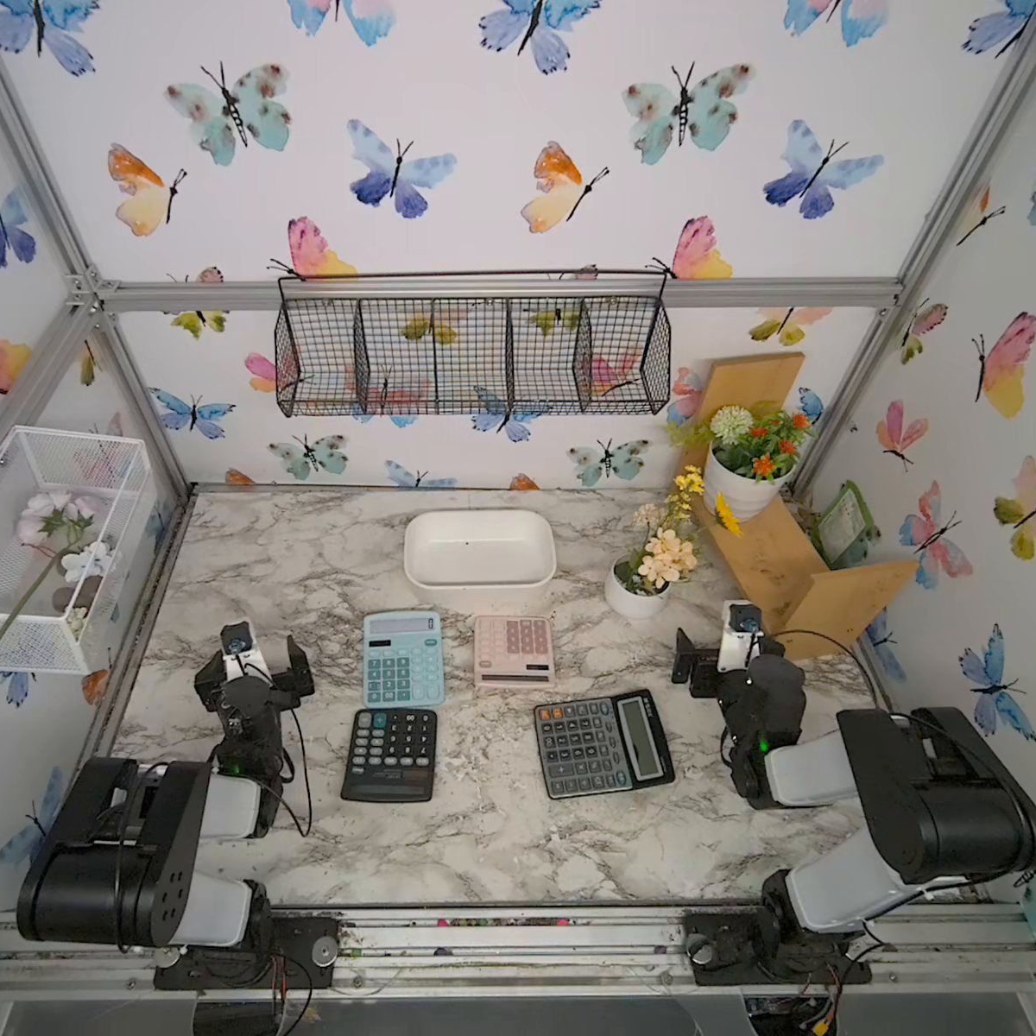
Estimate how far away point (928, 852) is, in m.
0.451
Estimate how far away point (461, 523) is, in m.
1.097
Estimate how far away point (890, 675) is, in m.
1.030
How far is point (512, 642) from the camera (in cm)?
100.3
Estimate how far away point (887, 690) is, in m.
1.025
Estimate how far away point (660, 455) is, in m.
1.186
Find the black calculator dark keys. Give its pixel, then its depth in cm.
(388, 754), 88.1 cm
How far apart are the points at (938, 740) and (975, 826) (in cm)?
9.5
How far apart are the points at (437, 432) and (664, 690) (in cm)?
58.5
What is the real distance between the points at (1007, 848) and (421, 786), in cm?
59.7
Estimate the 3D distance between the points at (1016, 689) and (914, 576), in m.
0.218
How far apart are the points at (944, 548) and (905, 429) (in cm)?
20.0
